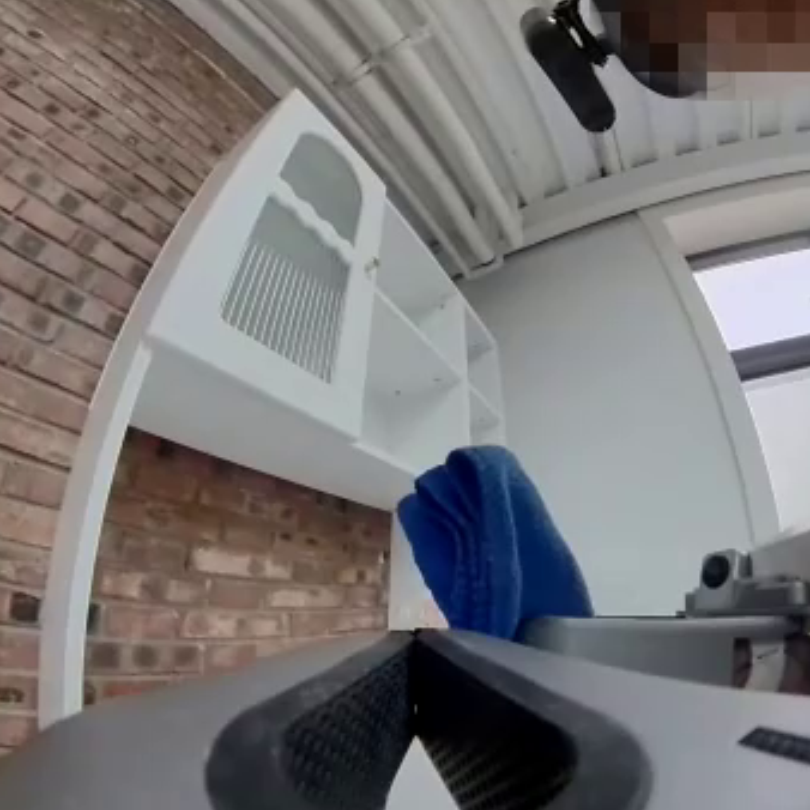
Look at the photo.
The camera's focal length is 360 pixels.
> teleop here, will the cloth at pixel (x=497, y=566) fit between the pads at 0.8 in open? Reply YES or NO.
NO
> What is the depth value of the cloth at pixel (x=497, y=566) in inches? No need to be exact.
Looks like 4 in.
